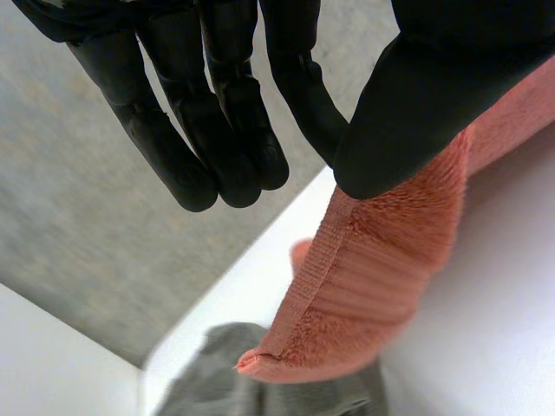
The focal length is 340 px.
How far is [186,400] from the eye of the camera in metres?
0.344

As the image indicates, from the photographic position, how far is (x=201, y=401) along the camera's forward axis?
0.313 meters

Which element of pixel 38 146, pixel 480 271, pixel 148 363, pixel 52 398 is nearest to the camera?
pixel 480 271

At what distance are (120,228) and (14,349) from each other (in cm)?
22.9

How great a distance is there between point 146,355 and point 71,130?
17.22 inches

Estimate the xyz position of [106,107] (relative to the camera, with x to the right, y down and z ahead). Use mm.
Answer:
(-288, -174, 566)

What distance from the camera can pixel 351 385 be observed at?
25.6 centimetres

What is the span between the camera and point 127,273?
626 mm

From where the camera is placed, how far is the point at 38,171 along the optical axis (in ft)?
1.796

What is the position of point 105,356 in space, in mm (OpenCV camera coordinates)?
(-305, 257, 595)

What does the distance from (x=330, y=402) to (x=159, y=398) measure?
0.392m

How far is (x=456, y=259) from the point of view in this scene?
0.330 meters

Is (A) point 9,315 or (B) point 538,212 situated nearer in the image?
(B) point 538,212

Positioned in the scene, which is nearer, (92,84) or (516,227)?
(516,227)

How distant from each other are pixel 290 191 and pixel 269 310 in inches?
11.54

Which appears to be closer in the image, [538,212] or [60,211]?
[538,212]

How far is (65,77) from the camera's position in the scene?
53.8 centimetres

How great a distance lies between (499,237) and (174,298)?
559 millimetres

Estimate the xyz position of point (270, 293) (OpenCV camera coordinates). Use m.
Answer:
(-0.012, 0.125, 0.517)

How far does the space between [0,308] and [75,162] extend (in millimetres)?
248

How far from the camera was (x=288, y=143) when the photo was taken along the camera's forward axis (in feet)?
2.276

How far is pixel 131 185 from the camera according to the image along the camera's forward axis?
601mm

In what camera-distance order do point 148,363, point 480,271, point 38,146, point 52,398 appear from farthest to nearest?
point 148,363, point 38,146, point 52,398, point 480,271
